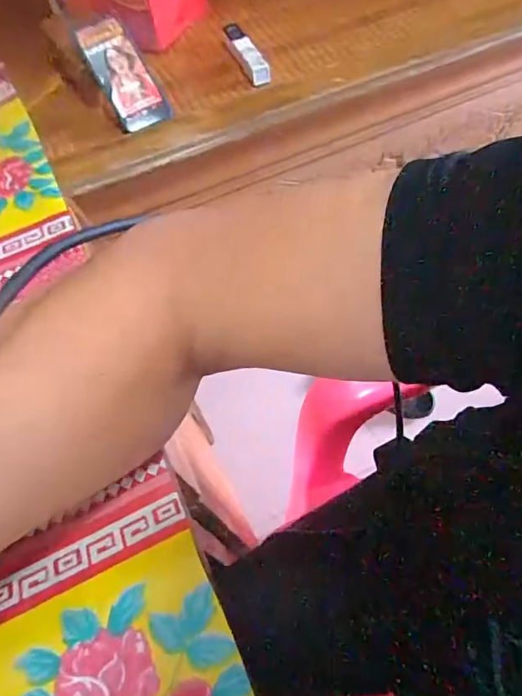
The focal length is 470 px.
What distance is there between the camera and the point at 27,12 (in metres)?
0.851

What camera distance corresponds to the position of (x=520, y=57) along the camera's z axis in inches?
32.92

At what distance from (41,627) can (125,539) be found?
4.1cm

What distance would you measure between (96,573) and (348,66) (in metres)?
0.840

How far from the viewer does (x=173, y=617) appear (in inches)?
6.62

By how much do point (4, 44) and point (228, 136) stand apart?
1.627 feet

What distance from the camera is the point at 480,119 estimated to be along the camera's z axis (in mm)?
916

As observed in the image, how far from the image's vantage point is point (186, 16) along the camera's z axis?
0.910m

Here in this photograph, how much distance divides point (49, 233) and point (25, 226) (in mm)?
18

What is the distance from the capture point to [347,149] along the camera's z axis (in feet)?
2.819

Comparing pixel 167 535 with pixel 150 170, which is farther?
pixel 150 170

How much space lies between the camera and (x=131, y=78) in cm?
75.0

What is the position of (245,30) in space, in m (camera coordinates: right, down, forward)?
(-0.020, -0.530, 0.829)

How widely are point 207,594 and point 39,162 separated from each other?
28.4 cm

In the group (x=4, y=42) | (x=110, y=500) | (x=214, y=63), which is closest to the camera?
(x=110, y=500)

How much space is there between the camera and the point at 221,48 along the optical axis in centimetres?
81.5

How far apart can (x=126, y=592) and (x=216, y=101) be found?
0.757m

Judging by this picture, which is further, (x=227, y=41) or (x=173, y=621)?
(x=227, y=41)

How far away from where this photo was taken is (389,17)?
2.708ft

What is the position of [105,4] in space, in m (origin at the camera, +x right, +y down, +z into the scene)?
(-0.242, -0.543, 0.803)

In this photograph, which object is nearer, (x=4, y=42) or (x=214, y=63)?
(x=214, y=63)

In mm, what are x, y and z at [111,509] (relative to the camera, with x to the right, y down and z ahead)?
(-61, 69, 196)

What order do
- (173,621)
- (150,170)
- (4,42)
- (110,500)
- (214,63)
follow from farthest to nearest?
(4,42) > (214,63) > (150,170) > (110,500) > (173,621)
